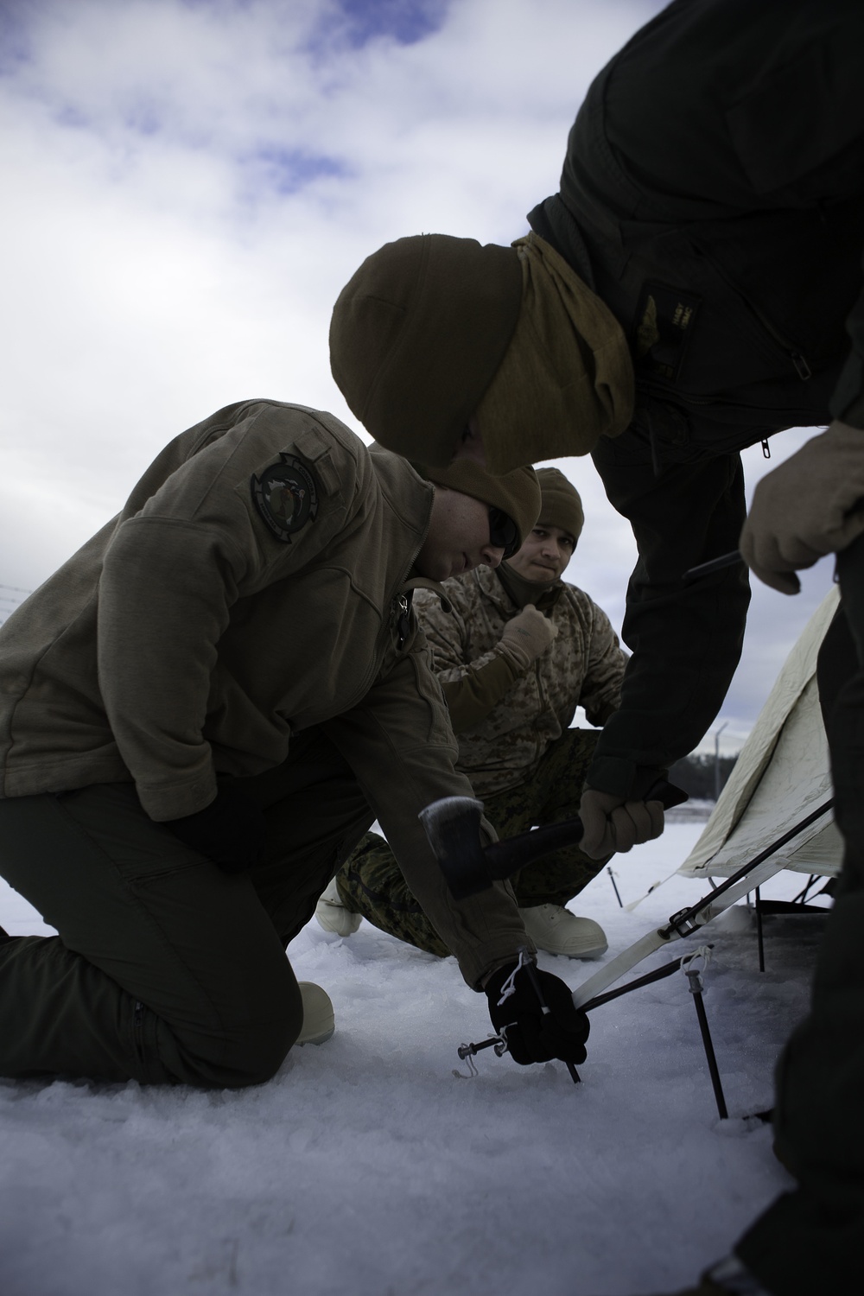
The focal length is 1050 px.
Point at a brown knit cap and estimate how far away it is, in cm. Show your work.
Pixel: (424, 339)
Endpoints: (383, 445), (462, 240)
Apparent size = √((462 − 383)² + (445 − 240)²) = 220 px
Real size ≈ 23.1 cm
Distance from the camera = focal length × real size ÷ apparent size = 1050 × 23.1 ÷ 220 = 110.2 cm
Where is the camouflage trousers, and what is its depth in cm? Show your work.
Pixel: (509, 819)
Endpoints: (354, 912), (592, 754)
Apparent size = √((592 − 354)² + (912 − 754)²) = 286 px
Real size ≈ 54.6 cm
Distance from the camera = focal length × real size ÷ apparent size = 1050 × 54.6 ÷ 286 = 200.5 cm
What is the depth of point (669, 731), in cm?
135.4
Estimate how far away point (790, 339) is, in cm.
102.4
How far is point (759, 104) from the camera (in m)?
0.85
